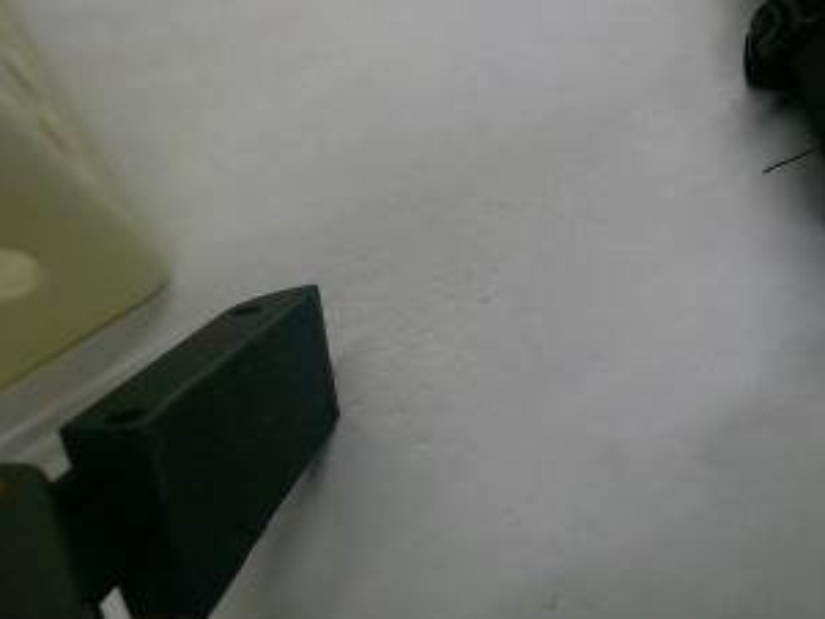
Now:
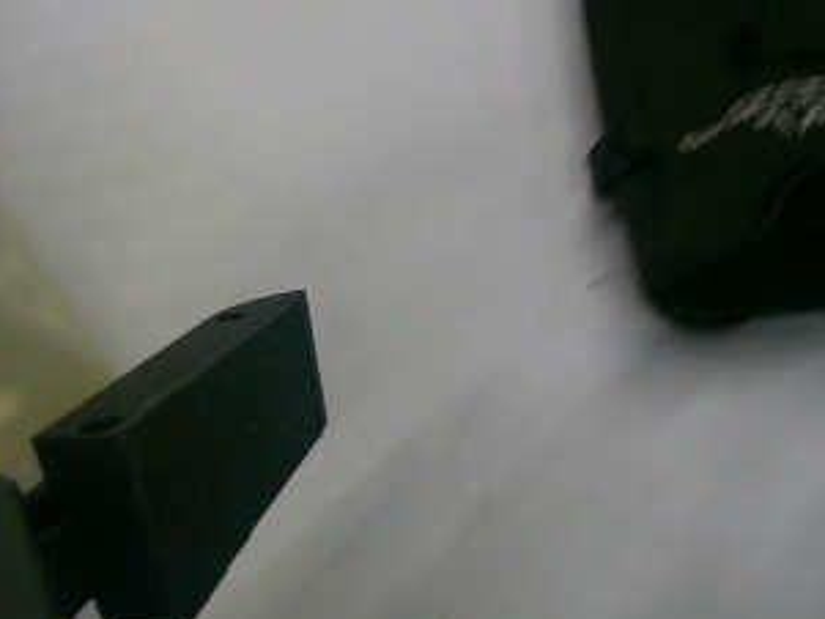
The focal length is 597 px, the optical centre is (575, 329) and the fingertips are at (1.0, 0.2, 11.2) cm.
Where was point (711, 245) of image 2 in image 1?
out of view
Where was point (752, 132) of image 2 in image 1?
out of view
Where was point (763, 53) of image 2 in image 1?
out of view
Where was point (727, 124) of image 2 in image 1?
out of view
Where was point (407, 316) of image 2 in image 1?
[517, 214]
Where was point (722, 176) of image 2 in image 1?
out of view
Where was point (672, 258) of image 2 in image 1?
out of view
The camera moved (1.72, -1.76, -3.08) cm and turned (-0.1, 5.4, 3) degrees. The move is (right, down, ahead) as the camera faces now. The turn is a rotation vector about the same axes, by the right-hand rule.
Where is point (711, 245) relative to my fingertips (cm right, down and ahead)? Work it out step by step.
In image 1: out of view, so can't triangulate
Estimated depth ≈ 11.9 cm
Right of the camera = (x - centre x) × depth / focal length = (711 - 575) × 11.9 / 597 = 2.7 cm
Down from the camera = (y - centre y) × depth / focal length = (245 - 329) × 11.9 / 597 = -1.7 cm
From the fingertips = (right, down, depth) - fingertips = (2.7, -1.7, 11.9) - (1.0, 0.2, 11.2) = (1.7, -1.9, 0.7) cm
If I closed now, would that point be between the fingertips? maybe
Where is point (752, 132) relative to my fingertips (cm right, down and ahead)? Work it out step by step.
In image 1: out of view, so can't triangulate
Estimated depth ≈ 12.6 cm
Right of the camera = (x - centre x) × depth / focal length = (752 - 575) × 12.6 / 597 = 3.7 cm
Down from the camera = (y - centre y) × depth / focal length = (132 - 329) × 12.6 / 597 = -4.2 cm
From the fingertips = (right, down, depth) - fingertips = (3.7, -4.2, 12.6) - (1.0, 0.2, 11.2) = (2.7, -4.4, 1.4) cm
If I closed now, would that point be between the fingertips? no
